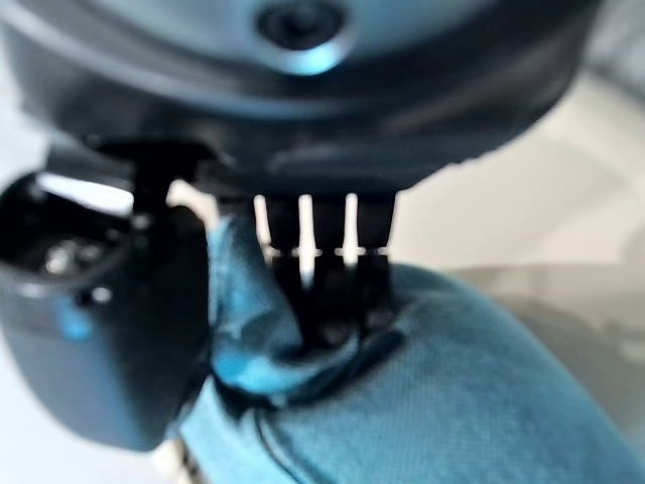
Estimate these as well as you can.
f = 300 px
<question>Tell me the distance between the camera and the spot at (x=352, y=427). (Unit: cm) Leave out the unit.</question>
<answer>10.7</answer>
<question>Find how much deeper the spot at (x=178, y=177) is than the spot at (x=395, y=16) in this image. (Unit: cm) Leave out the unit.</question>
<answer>3.3</answer>
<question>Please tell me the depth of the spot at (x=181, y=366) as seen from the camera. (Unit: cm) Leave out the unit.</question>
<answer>8.3</answer>
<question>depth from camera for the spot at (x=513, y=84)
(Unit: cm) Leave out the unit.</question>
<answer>4.9</answer>
